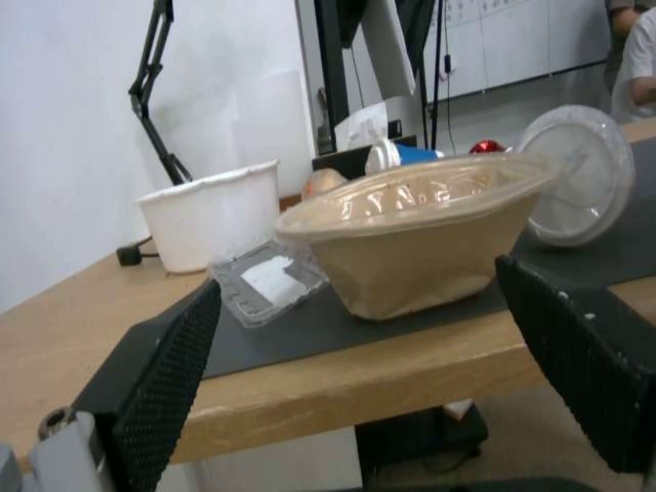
Q: what depth is the lidded tan bowl at pixel (417, 233) at
A: 7.6 in
Q: How far away does the spot at pixel (111, 221) sit from the point where this was shot?
A: 32.4 in
Q: Depth-wise, the spot at pixel (577, 55) or the spot at pixel (432, 432): which comes first?
A: The spot at pixel (432, 432)
Q: Does the spot at pixel (154, 337) or the spot at pixel (637, 236) sit farther from the camera?
A: The spot at pixel (637, 236)
Q: What's the front-to-back distance from the spot at pixel (149, 335) to the spot at pixel (280, 364), relative to the camera?
A: 5.4 in
Q: In three-dimensional space, how far apart are the lidded tan bowl at pixel (417, 233) and the spot at pixel (432, 432)?
A: 41.9 in
Q: The spot at pixel (637, 236) and the spot at pixel (154, 337): distance?
A: 14.0 in
